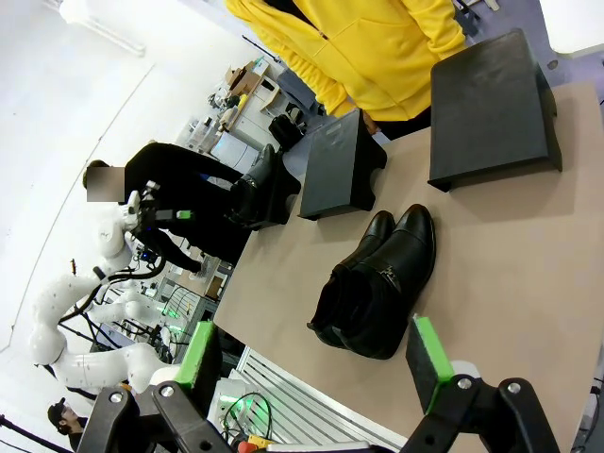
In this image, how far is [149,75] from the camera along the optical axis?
4629mm

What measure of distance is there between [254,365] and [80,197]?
433.0cm

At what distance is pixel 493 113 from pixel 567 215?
19.3 centimetres

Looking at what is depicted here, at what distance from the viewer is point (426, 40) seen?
66.7 cm

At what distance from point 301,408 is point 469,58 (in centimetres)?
87.6

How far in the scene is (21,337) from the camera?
3454 millimetres

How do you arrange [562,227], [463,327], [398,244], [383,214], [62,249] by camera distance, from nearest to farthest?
[562,227], [463,327], [398,244], [383,214], [62,249]

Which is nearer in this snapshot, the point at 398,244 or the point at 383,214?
the point at 398,244

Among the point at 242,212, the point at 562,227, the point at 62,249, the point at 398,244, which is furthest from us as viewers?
the point at 62,249

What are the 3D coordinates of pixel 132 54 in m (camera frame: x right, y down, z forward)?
(-2.688, -2.820, 4.409)

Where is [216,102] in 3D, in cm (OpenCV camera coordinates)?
(-136.6, -206.6, 502.5)

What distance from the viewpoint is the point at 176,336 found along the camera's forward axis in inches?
79.85

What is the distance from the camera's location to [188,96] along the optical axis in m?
5.03

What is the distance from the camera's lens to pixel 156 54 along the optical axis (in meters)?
4.51

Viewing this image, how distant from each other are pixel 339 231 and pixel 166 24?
189.22 inches

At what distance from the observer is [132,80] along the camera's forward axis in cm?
447.7

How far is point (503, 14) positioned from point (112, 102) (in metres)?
5.02

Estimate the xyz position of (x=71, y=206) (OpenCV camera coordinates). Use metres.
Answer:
(-3.257, -0.377, 4.028)

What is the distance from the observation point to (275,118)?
428.8cm

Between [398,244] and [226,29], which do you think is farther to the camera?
[226,29]

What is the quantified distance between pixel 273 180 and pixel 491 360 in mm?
871

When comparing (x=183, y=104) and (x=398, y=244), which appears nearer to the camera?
(x=398, y=244)

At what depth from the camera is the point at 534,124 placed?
379 millimetres
